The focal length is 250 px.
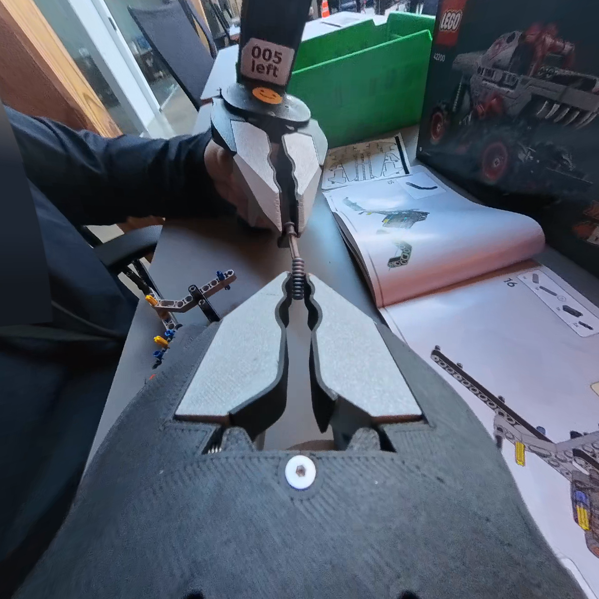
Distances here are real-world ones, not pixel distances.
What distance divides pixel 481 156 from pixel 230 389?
0.970ft

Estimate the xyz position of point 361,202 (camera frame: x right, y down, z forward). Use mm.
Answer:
(71, -111, 288)

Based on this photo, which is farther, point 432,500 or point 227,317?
point 227,317

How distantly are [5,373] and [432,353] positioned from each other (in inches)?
12.32

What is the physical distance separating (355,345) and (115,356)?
277 millimetres

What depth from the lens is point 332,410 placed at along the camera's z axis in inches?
2.75

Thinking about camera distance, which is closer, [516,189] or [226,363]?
[226,363]

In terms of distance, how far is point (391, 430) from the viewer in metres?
0.061

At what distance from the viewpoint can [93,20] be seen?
3218 mm

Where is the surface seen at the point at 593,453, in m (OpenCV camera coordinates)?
(0.144, 0.075, 0.123)

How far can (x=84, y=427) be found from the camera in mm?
217

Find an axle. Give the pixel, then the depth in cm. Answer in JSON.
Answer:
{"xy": [293, 248], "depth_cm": 15.3}

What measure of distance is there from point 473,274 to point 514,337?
0.172ft

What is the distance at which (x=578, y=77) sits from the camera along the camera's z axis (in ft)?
0.500

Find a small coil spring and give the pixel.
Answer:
(298, 280)

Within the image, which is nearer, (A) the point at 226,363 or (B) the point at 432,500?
(B) the point at 432,500

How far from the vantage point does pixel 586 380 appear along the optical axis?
5.58 inches

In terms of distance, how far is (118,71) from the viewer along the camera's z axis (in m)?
3.474

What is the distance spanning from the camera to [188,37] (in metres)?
1.154
